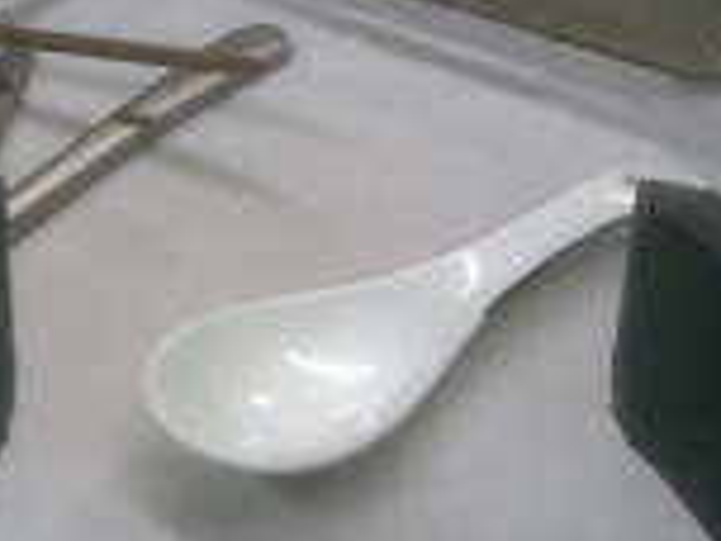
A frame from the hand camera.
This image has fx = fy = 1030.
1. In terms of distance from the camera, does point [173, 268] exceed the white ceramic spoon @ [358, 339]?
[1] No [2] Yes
2
